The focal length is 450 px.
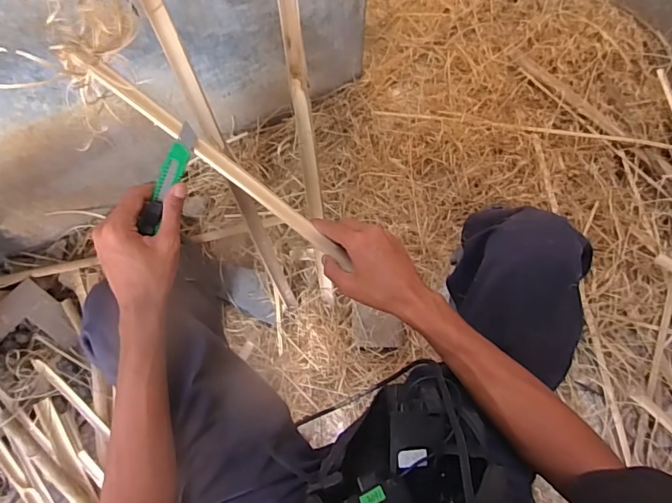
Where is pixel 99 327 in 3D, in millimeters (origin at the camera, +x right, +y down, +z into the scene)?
(-268, 86, 514)

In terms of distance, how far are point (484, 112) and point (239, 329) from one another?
2.505 ft

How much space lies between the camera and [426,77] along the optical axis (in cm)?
115.7

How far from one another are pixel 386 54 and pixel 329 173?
376mm

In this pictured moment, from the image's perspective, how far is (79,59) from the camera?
0.45 metres

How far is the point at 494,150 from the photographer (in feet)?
3.44

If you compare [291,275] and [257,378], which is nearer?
[257,378]

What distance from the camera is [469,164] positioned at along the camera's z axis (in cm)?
104.7

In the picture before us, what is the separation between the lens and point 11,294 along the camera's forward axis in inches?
39.51

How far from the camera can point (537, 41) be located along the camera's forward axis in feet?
3.72

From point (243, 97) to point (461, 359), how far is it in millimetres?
763

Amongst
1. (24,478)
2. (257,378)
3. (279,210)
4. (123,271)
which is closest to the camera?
(123,271)

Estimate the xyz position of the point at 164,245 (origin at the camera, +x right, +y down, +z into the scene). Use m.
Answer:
(-0.184, -0.006, 0.485)

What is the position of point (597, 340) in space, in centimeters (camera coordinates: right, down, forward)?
(55.5, 18.9, 96.3)

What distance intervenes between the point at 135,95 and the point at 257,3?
434mm

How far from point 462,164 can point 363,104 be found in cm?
29.2

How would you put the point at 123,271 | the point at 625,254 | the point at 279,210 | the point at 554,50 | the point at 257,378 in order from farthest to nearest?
1. the point at 554,50
2. the point at 625,254
3. the point at 257,378
4. the point at 279,210
5. the point at 123,271

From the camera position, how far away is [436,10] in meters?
1.20

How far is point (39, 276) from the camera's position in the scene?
41.12 inches

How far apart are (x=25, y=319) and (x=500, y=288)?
1022 mm

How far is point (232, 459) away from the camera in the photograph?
546mm

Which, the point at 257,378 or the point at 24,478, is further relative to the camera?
the point at 24,478
